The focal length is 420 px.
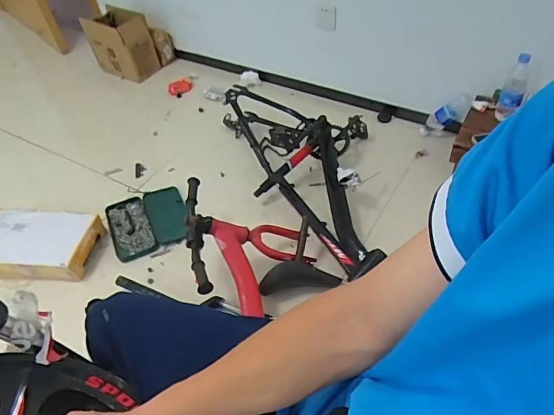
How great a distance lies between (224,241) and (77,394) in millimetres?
576

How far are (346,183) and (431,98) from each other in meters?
0.556

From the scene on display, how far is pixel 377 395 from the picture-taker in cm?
32.6

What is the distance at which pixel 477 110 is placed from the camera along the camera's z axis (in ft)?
4.491

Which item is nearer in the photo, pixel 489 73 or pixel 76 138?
pixel 489 73

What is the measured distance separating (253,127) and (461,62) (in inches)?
29.67

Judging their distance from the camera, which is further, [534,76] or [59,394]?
[534,76]

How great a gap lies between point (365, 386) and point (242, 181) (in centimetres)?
127.0

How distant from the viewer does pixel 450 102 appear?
5.177ft

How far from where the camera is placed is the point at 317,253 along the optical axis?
1234mm

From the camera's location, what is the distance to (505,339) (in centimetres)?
22.8

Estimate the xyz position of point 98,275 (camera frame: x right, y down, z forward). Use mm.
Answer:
(-522, 204, 1276)

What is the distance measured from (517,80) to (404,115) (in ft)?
1.494

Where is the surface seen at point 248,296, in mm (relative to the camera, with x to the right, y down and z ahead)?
(-68, 222, 1045)

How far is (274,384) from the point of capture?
1.196 ft

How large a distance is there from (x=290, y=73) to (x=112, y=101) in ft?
2.500

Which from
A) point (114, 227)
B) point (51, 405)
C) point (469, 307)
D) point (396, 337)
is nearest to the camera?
point (469, 307)

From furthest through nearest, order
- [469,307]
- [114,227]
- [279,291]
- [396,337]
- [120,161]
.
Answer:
1. [120,161]
2. [114,227]
3. [279,291]
4. [396,337]
5. [469,307]

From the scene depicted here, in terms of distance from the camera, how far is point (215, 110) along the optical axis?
1.778 metres

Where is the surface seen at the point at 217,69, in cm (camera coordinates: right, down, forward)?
(-26.0, -61.2, 194.0)

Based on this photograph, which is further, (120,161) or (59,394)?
(120,161)

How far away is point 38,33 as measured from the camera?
93.77 inches

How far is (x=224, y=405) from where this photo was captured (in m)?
0.376
